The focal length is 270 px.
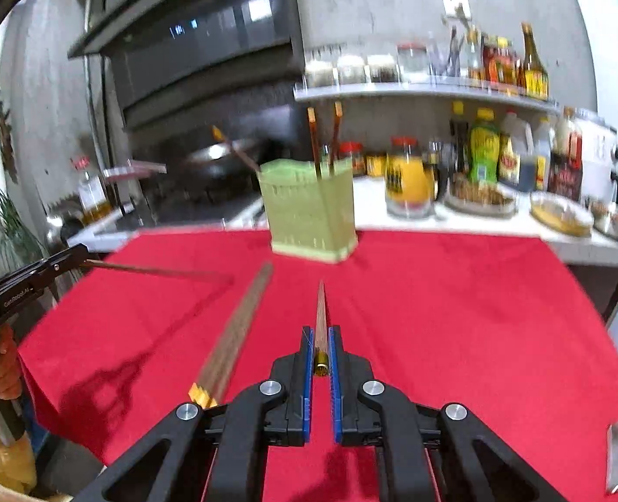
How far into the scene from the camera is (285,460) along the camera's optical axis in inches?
6.34

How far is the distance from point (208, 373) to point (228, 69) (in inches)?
37.44

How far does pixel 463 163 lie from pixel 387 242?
0.503 m

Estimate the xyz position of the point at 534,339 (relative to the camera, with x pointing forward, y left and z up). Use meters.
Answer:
(0.206, -0.247, -0.093)

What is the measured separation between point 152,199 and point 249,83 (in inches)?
23.06

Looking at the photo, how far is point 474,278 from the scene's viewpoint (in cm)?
31.8

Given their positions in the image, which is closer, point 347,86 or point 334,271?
point 334,271

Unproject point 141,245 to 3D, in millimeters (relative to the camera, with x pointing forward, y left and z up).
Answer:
(592, 429, 19)

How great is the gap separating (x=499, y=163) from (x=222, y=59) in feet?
3.206

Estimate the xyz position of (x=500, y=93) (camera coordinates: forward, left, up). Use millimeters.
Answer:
(502, -518, 449)

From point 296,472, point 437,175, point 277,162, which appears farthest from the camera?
point 277,162

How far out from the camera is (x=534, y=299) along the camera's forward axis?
255 mm

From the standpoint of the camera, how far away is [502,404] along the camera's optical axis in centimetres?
16.1

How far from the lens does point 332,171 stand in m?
0.355

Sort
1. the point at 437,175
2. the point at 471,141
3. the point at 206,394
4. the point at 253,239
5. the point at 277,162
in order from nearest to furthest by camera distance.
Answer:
the point at 206,394
the point at 437,175
the point at 253,239
the point at 471,141
the point at 277,162

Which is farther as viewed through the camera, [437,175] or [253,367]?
[437,175]

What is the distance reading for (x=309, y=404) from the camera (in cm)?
6.9

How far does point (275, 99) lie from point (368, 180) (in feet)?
1.395

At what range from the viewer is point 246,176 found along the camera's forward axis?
776 millimetres

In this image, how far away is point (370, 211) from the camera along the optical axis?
57.2 centimetres

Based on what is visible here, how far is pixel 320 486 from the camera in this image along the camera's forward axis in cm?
13.9

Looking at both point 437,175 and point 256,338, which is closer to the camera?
point 256,338

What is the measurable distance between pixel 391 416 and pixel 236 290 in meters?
0.341
